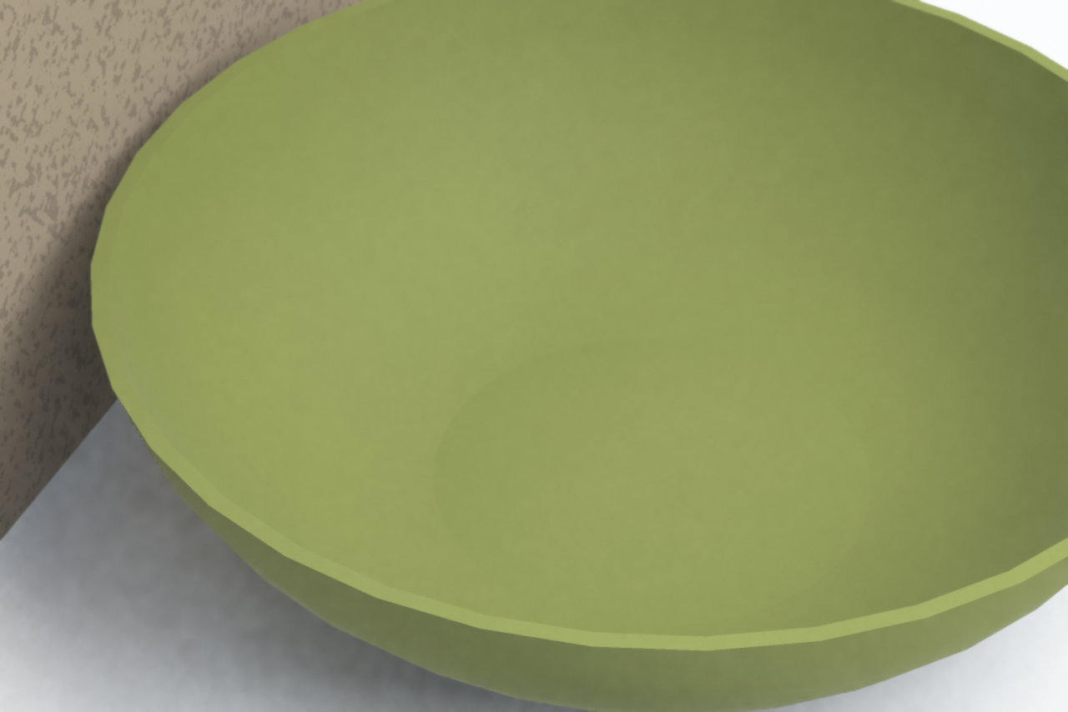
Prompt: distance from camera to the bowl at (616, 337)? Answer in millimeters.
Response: Around 589 millimetres

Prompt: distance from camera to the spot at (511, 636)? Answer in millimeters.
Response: Around 456 millimetres

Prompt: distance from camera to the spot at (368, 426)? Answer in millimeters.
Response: Around 566 millimetres

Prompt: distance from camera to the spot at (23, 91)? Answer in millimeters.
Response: Around 516 millimetres

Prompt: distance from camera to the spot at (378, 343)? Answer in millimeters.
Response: Around 579 millimetres

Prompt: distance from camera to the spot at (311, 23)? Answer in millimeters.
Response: Around 583 millimetres

